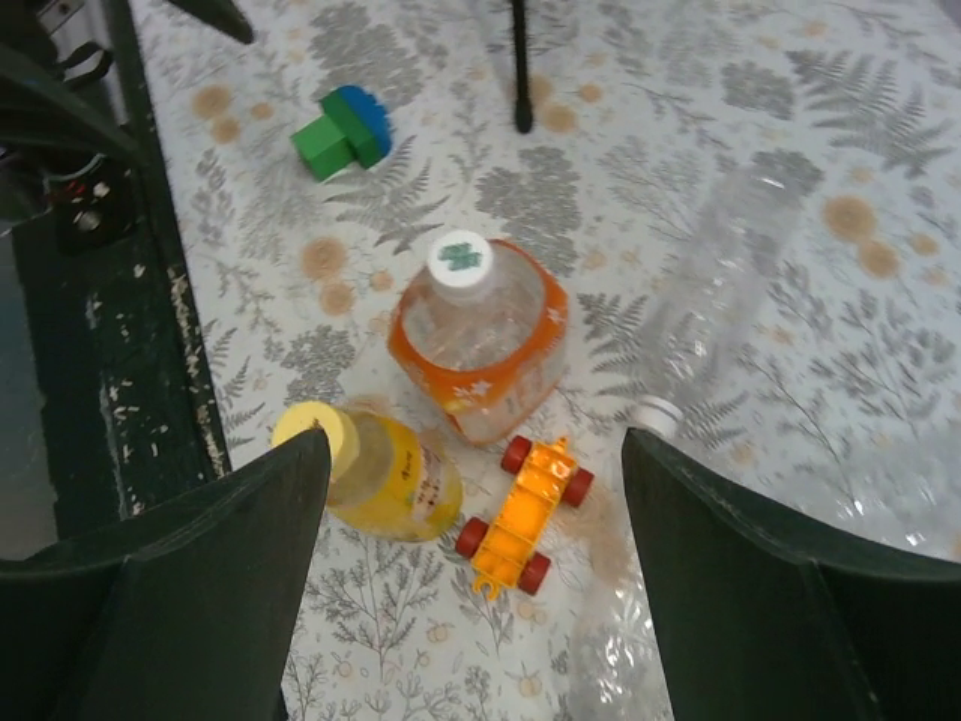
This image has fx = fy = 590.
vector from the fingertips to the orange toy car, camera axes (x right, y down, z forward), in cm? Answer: (1.6, 10.3, 24.6)
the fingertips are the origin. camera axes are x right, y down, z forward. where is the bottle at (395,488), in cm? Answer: (-3.8, 3.7, 12.5)
